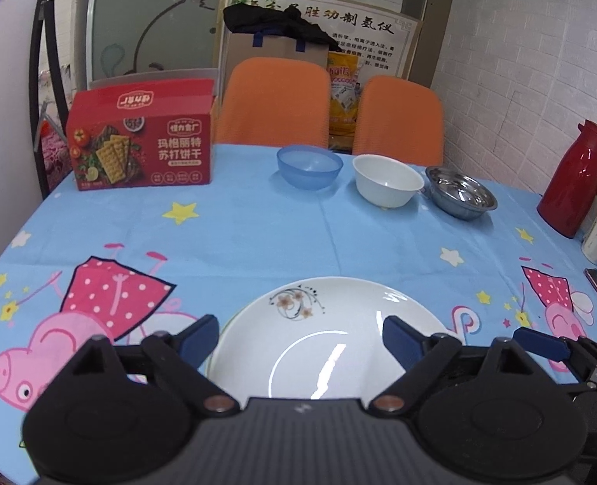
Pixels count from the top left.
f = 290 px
From the red cracker box at (142, 145) to the table at (258, 231) it is 209 millimeters.
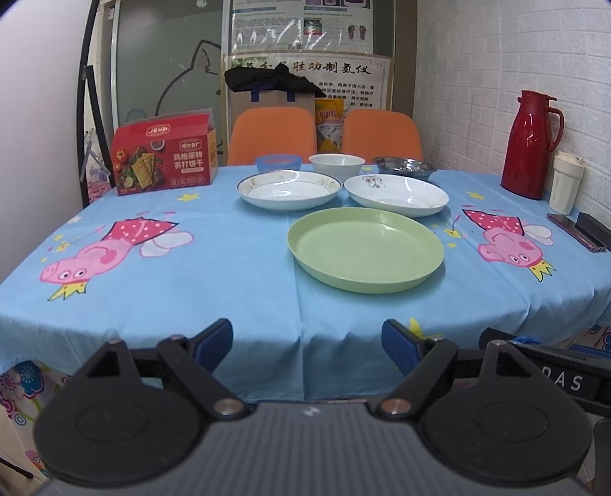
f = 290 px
From the green plate at (366, 250) to the white plate at (396, 194) it is 228 millimeters.
